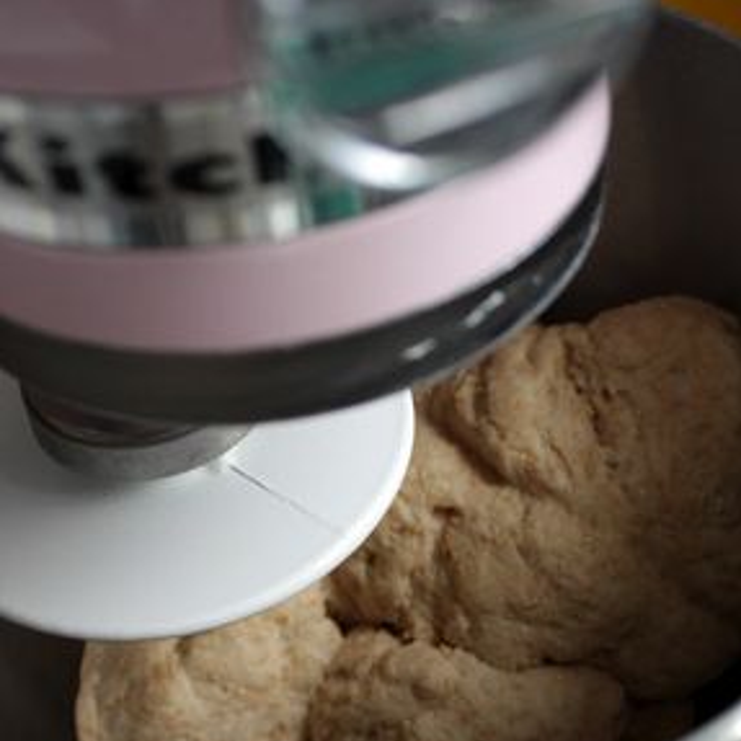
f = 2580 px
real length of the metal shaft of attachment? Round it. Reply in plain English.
Maybe 4 centimetres.
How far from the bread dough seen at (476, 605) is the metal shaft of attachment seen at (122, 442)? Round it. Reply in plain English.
Around 13 centimetres, point to point.
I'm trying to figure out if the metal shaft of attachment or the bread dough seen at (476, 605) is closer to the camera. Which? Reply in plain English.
The metal shaft of attachment is closer.
